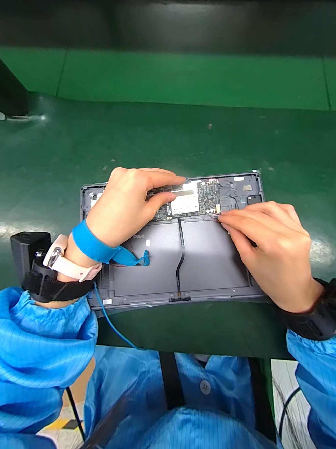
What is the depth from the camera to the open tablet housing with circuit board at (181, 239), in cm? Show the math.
Edge pixels: (98, 291), (263, 292)
Real span across the line of sight ≈ 22.5 cm
Span in pixels = √((263 − 98)² + (292 − 291)²) = 165 px
Focal length ≈ 160 px
Depth = focal length × real span ÷ span in pixels = 160 × 22.5 ÷ 165 = 21.8 cm
